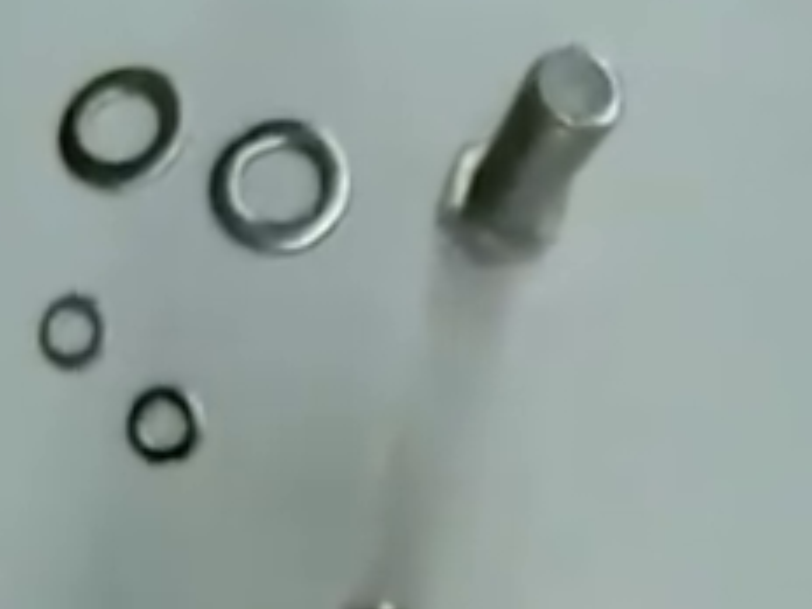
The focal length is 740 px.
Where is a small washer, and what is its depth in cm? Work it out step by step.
Location: (306, 141)
Opposite edges: (211, 187), (348, 187)
Size in the image = 348 - 211 = 137 px
Actual size: about 3.5 cm
Depth = focal length * actual size / size in the image = 740 * 3.5 / 137 = 18.9 cm
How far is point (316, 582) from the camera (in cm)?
17.3
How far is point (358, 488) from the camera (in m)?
0.176
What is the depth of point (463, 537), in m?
0.177
